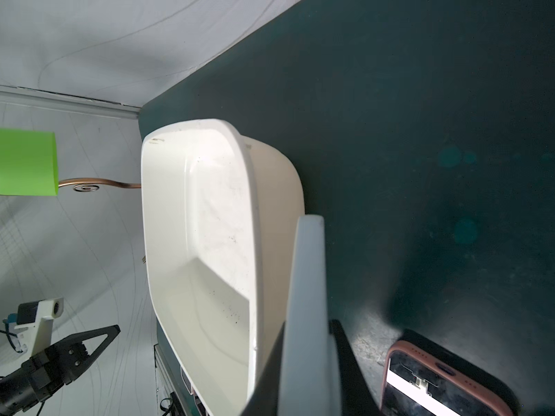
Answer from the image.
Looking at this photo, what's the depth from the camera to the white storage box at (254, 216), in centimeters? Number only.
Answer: 16.3
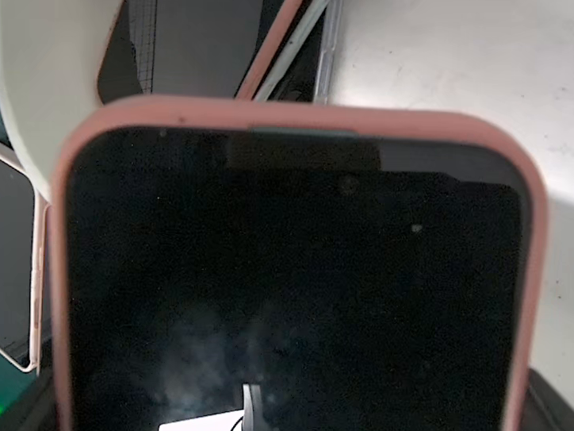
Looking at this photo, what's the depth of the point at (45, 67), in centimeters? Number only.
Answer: 22.9
